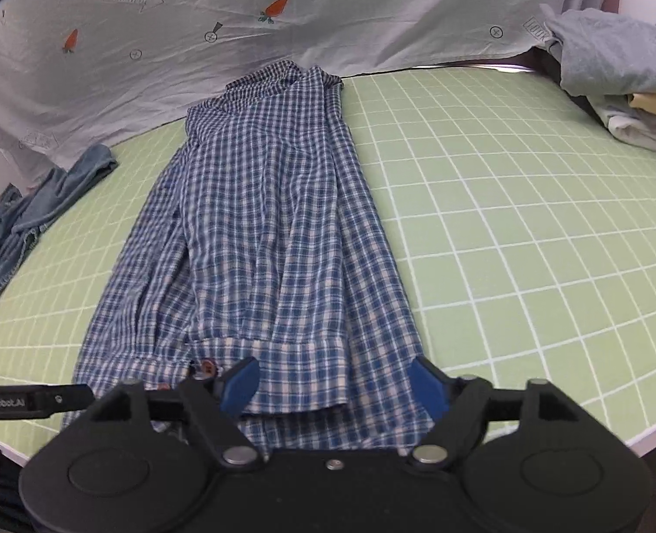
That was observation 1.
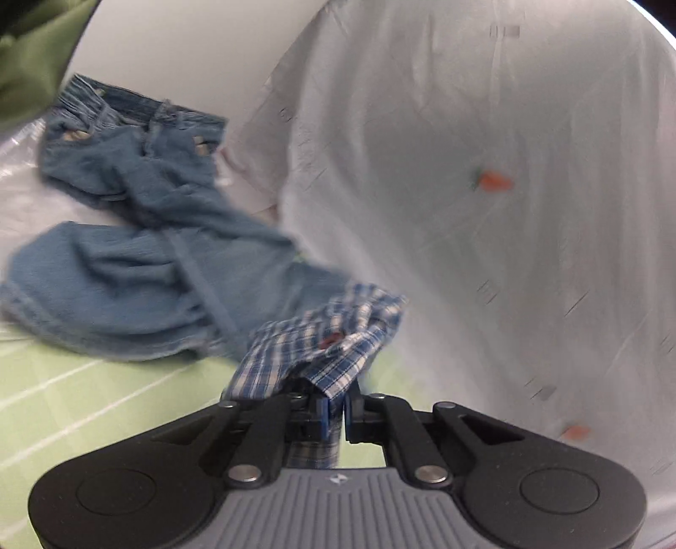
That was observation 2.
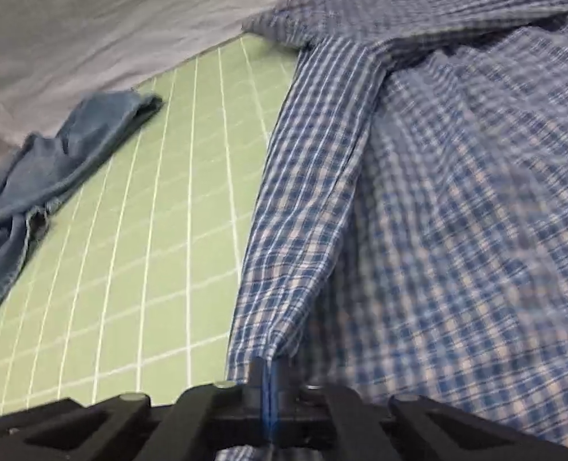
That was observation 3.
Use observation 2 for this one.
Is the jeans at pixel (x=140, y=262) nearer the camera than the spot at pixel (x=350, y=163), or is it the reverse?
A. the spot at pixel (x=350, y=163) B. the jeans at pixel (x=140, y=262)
B. the jeans at pixel (x=140, y=262)
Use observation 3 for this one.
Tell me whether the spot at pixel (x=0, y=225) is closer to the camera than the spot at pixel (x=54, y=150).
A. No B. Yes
B. Yes
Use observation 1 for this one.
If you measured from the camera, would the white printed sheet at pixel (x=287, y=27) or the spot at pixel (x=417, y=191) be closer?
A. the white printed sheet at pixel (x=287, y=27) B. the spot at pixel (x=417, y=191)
B. the spot at pixel (x=417, y=191)
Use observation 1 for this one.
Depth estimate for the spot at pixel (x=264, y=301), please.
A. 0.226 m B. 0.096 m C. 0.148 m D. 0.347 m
A. 0.226 m
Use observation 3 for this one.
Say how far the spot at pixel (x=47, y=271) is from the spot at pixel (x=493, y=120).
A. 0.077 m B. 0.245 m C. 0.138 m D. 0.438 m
D. 0.438 m
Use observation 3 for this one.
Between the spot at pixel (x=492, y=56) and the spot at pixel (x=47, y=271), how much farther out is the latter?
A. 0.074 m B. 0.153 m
A. 0.074 m
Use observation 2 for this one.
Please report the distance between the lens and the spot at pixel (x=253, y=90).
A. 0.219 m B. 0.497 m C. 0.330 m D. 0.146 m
B. 0.497 m
